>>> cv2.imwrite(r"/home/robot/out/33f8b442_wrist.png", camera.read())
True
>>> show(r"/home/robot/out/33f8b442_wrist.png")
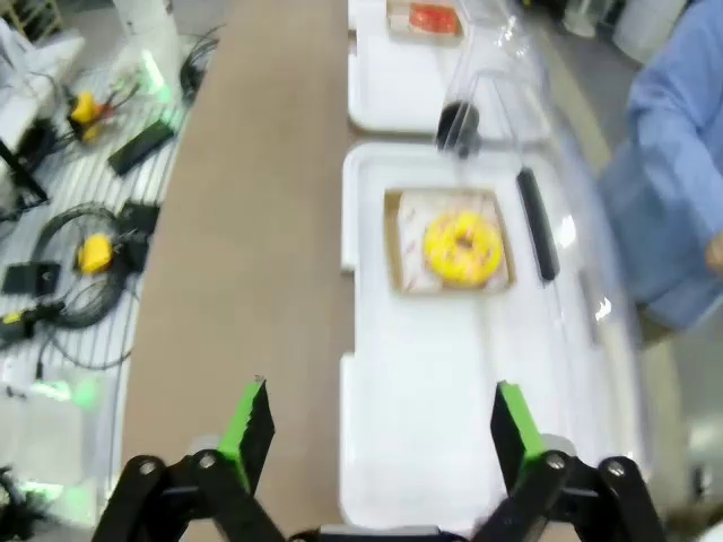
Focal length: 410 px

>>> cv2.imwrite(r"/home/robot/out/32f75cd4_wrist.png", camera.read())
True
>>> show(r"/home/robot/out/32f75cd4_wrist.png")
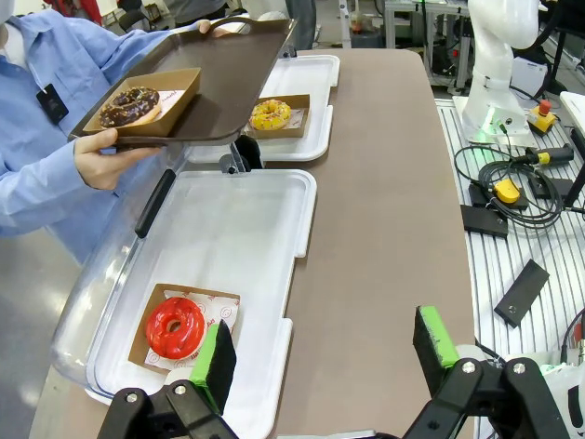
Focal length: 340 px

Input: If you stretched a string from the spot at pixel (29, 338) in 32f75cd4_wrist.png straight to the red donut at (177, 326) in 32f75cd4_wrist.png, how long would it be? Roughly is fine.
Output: 165 centimeters
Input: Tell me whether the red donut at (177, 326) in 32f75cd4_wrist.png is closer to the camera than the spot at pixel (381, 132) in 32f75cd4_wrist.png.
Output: Yep
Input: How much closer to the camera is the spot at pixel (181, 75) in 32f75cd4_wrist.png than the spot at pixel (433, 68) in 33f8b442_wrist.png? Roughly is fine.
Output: 19 centimeters
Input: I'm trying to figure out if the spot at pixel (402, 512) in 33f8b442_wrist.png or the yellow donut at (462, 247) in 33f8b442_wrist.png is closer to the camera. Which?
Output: The spot at pixel (402, 512) in 33f8b442_wrist.png
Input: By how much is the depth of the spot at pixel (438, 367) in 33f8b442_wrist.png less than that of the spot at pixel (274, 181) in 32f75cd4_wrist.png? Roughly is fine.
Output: 19 centimeters
